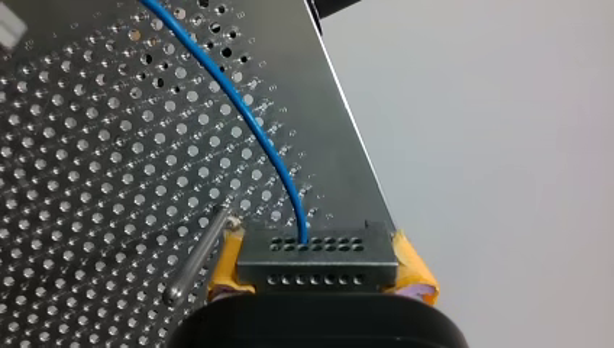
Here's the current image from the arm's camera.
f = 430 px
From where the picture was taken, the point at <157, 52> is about 34.7cm away.
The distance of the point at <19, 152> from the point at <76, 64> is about 8.9cm.
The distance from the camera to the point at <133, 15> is 34.1cm.
